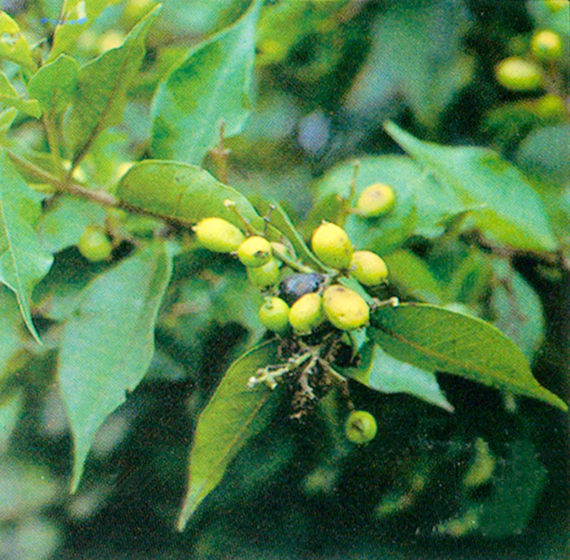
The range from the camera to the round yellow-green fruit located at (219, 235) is 29.1 cm.
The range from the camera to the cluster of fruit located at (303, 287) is 29.3 cm.
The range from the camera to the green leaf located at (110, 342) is 31.0 cm.
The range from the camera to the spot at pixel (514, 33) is 40.5 cm.
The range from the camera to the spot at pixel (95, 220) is 32.9 cm.
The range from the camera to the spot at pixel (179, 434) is 34.4 cm.
